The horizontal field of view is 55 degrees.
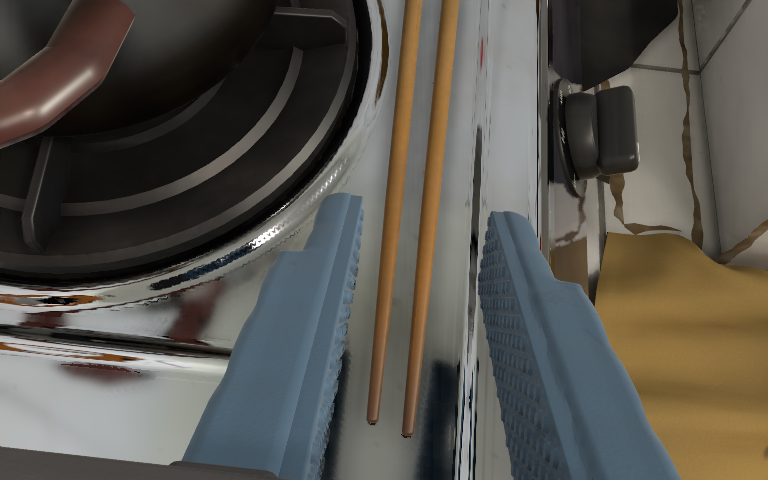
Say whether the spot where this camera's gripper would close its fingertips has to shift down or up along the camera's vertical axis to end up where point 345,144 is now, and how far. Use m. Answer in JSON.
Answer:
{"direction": "up", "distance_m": 0.038}

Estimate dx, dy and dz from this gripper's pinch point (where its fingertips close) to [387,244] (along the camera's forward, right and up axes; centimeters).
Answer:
(5.9, -0.9, -0.1)

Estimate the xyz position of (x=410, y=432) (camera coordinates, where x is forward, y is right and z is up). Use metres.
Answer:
(0.240, 0.009, -0.063)

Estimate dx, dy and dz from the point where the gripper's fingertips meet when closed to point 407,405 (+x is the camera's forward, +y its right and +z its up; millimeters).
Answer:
(36, -3, -54)

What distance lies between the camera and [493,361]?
171mm

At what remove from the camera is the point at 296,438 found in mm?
102

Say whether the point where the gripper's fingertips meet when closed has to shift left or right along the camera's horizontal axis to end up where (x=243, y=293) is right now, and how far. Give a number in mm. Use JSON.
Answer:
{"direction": "left", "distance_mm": 61}

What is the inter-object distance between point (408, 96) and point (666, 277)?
163 millimetres

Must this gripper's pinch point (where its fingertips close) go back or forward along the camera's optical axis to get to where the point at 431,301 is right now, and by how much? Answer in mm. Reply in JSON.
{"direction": "forward", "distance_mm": 57}

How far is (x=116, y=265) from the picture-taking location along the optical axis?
10.42 inches

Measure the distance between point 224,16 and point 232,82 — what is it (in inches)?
2.56

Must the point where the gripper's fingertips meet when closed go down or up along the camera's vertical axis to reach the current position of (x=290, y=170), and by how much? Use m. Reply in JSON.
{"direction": "up", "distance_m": 0.027}

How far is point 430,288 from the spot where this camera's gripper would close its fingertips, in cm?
6.2

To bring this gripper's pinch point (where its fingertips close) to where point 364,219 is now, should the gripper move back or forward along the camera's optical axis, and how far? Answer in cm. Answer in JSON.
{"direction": "forward", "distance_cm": 7.0}

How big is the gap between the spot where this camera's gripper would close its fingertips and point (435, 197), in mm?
71

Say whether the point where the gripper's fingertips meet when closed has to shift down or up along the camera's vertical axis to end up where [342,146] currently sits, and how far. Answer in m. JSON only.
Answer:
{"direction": "up", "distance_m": 0.037}

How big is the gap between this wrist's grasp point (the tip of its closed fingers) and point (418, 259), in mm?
59

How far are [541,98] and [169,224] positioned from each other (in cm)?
16.0

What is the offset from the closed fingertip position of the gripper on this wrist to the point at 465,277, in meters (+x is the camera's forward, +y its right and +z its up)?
(0.062, 0.019, -0.013)

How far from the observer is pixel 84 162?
28.4 centimetres
